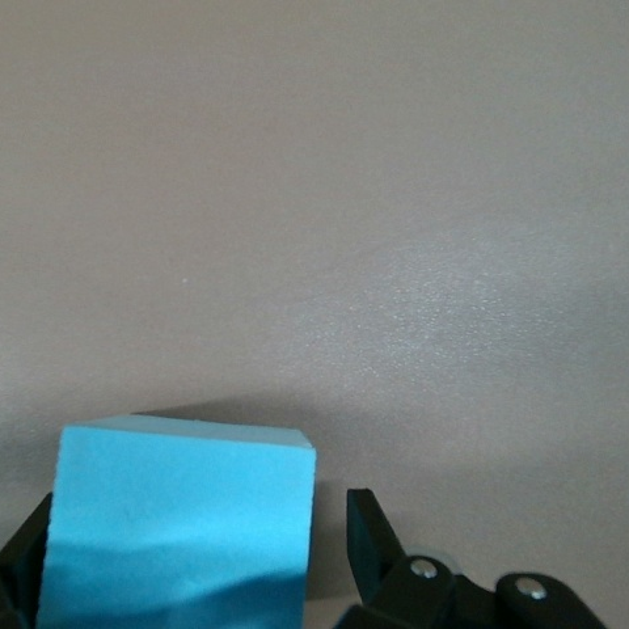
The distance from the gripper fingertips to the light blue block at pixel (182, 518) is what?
Roughly 5.3 centimeters
